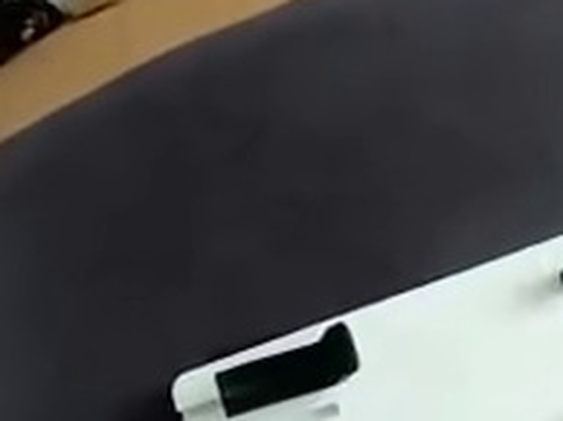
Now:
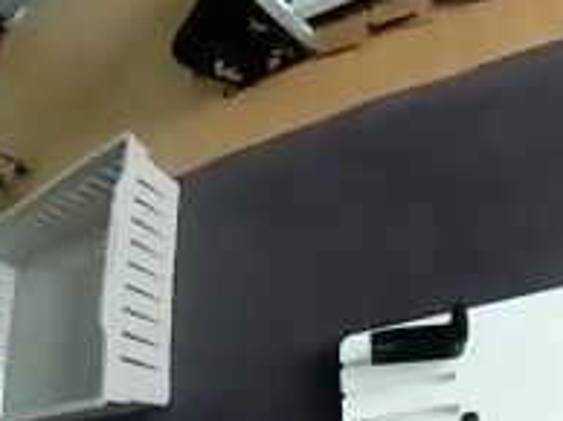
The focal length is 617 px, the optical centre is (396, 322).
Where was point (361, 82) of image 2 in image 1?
[128, 45]
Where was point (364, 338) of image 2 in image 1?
[204, 376]
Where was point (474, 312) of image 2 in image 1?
[352, 320]
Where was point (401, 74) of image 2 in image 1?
[165, 26]
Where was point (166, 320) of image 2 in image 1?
out of view
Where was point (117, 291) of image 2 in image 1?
out of view
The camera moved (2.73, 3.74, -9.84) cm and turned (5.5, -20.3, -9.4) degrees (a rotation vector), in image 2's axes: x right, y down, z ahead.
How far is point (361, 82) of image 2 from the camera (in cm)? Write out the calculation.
In image 1: (128, 45)
Lens distortion: too large to triangulate
Depth by eye ~ 149.5 cm
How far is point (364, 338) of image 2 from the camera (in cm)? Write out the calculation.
In image 1: (204, 376)
Lens distortion: too large to triangulate
Depth by eye ~ 40.0 cm
